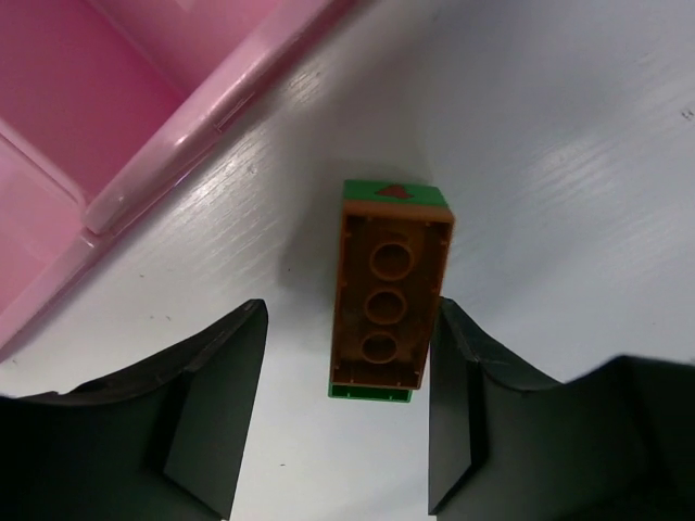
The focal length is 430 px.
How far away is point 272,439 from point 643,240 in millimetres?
178

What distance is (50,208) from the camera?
14.9 cm

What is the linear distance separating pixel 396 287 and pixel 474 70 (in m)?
0.070

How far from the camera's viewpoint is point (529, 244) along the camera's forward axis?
0.155m

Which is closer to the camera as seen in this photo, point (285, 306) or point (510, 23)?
point (510, 23)

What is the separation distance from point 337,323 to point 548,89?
3.86 inches

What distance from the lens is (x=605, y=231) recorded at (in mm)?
152

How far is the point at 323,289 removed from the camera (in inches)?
6.49

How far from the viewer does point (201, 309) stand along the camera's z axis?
6.71 inches

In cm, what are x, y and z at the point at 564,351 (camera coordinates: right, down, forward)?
(9.0, 3.6, 17.7)

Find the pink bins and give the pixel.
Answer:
(164, 142)

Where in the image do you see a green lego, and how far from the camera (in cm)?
(369, 394), 15.1 cm

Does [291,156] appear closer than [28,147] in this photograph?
No

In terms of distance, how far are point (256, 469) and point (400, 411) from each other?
0.081 meters

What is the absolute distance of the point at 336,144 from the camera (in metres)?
0.139

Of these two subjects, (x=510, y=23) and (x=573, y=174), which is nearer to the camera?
(x=510, y=23)

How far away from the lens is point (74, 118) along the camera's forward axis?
0.081 m

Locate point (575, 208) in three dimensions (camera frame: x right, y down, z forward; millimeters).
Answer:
(80, -19, 148)

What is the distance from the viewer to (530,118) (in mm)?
134
